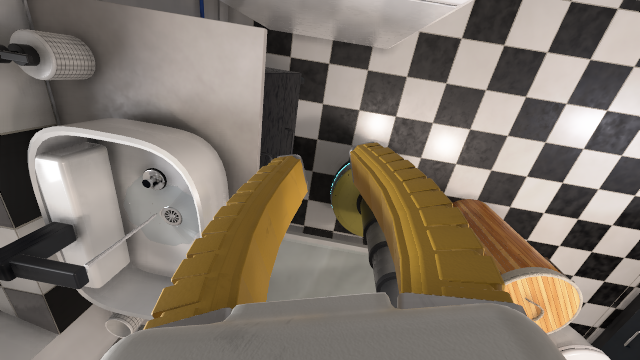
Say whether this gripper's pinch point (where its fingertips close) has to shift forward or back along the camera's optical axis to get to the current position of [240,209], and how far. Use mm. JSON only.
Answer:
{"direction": "back", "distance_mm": 58}

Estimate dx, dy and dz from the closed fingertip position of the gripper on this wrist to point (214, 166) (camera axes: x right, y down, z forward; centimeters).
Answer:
(-22.5, -2.1, 34.3)

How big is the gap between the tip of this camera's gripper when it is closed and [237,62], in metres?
0.42

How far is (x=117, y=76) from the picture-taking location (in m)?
0.51

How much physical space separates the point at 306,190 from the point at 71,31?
2.128ft

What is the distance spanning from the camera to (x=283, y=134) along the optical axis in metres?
0.89

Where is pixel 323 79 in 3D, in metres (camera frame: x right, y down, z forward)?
(0.018, -0.525, 1.287)

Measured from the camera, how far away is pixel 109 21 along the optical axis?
0.47 metres

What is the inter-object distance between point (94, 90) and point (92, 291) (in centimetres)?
47.4

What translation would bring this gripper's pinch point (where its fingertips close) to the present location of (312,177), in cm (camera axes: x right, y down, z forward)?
(-5.2, -0.9, 134.6)

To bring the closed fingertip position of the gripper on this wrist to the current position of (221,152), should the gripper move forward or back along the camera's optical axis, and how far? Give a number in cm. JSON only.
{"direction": "forward", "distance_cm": 39.0}

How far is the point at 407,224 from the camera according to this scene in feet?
0.27

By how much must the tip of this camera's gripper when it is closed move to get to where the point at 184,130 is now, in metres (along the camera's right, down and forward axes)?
(-0.306, -0.103, 0.377)

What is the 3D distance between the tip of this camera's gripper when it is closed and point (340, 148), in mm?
1274

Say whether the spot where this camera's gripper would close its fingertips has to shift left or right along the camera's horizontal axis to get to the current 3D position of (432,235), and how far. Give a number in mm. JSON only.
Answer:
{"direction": "right", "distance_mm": 29}

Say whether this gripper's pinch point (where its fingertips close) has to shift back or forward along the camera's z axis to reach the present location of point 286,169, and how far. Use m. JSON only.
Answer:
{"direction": "back", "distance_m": 0.020}

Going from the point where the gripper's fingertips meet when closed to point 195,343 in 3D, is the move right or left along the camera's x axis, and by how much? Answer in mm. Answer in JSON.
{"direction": "left", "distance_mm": 29}

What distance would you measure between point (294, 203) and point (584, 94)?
68.21 inches

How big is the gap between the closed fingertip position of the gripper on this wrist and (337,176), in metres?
1.10

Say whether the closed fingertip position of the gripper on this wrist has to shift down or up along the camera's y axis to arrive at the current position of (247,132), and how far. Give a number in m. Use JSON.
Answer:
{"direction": "up", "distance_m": 0.096}
